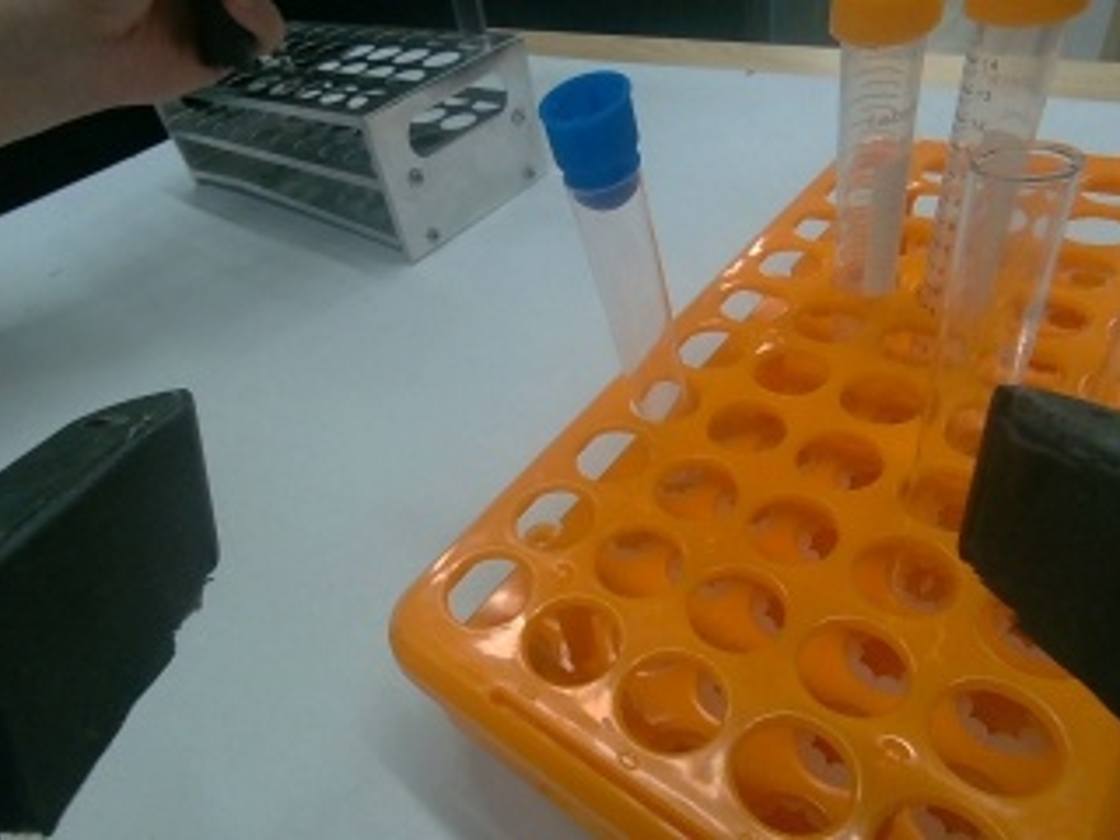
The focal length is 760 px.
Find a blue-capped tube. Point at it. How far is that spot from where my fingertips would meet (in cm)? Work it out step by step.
Where the fingertips would meet: pixel (591, 464), depth ~ 11.2 cm
Blue-capped tube: pixel (586, 110), depth ~ 13.4 cm
Forward = object depth - fingertip depth = 13.4 - 11.2 = 2.2 cm
Right of the fingertips ~ 0.1 cm
Down from the fingertips ~ -6.1 cm
Distance = sqrt(forward**2 + right**2 + down**2) = sqrt(2.2**2 + 0.1**2 + (-6.1)**2) = 6.5 cm
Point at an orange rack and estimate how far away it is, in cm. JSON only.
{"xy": [705, 628], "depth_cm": 14.5}
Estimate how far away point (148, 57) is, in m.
0.33
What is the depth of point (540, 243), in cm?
36.5
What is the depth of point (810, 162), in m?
0.37
